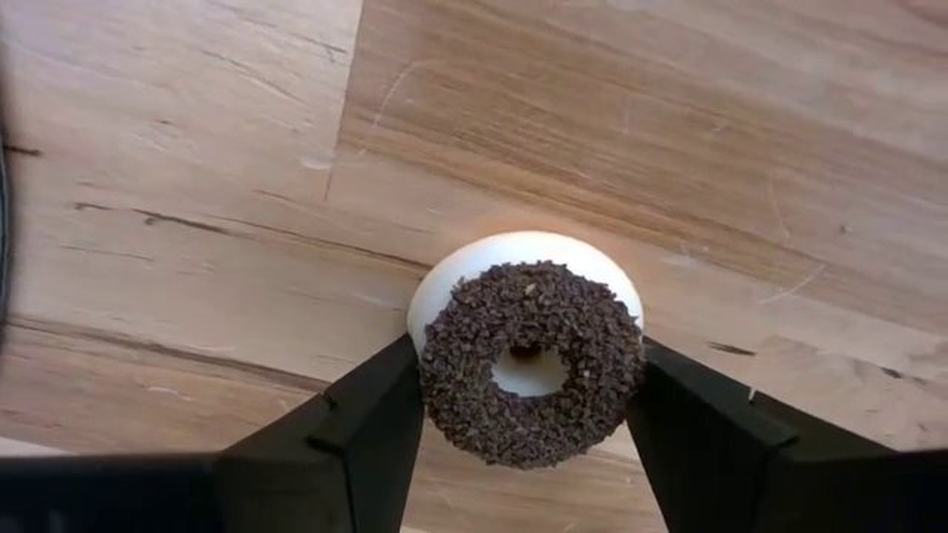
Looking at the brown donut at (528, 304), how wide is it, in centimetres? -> 4.2 centimetres or so.
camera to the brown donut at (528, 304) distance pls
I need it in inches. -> I'd say 3.5 inches.
